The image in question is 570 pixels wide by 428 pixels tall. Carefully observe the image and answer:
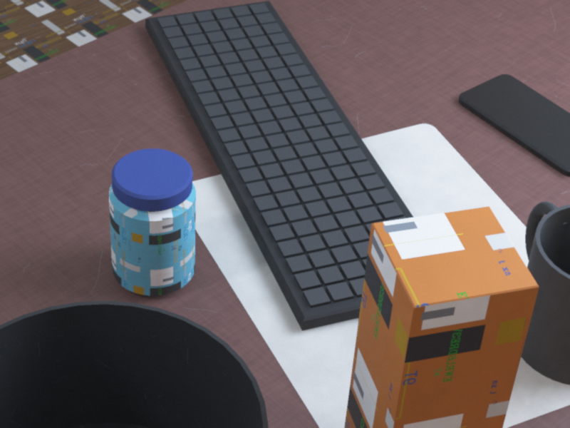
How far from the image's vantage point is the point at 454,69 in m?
1.224

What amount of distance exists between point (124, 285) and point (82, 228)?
0.084m

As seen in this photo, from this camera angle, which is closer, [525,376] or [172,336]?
[172,336]

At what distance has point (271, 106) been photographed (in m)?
1.132

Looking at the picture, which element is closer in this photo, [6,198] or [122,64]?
[6,198]

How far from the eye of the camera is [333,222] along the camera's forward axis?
101.5 cm

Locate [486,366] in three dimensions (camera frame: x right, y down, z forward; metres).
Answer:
(0.115, 0.087, 0.719)

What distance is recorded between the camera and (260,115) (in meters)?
1.120

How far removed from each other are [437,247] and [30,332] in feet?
0.870

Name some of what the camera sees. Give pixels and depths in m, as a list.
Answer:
- jar (152, 222): 0.908 m

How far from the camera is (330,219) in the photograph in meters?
1.017

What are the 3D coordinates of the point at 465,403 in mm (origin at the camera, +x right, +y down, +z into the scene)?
(106, 111, 737)

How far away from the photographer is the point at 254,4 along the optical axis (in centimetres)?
126.1

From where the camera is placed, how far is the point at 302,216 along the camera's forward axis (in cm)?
101.8

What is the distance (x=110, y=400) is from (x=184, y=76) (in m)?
0.404

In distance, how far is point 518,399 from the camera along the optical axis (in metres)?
0.905

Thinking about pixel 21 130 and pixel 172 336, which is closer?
pixel 172 336

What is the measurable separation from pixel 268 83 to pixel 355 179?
0.506 ft
